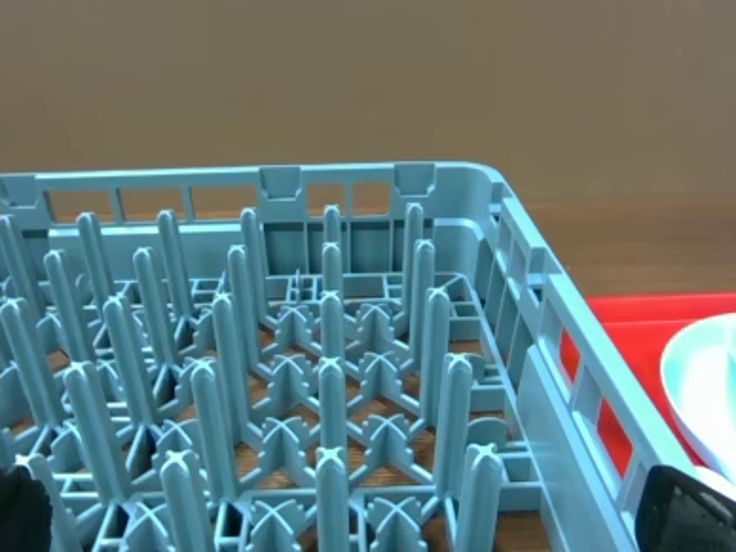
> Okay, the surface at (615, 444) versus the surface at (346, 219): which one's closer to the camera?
the surface at (615, 444)
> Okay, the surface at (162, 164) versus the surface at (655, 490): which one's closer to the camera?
the surface at (655, 490)
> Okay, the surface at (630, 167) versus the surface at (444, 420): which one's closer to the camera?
the surface at (444, 420)
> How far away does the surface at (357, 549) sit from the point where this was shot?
263mm
